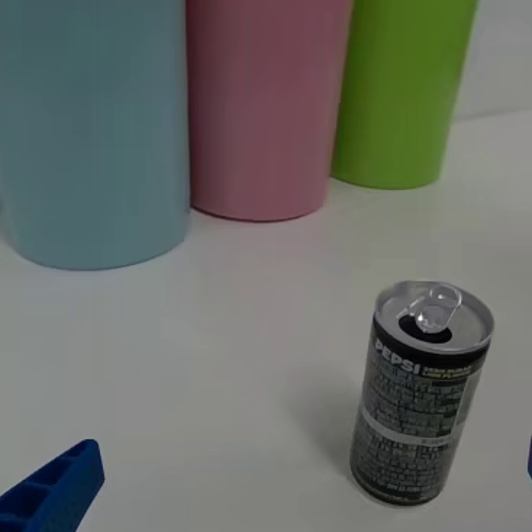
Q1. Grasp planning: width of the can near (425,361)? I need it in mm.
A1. 48

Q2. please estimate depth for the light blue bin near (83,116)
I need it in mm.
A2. 378

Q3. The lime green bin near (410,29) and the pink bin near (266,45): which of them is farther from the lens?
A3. lime green bin

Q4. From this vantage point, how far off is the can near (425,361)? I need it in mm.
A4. 233

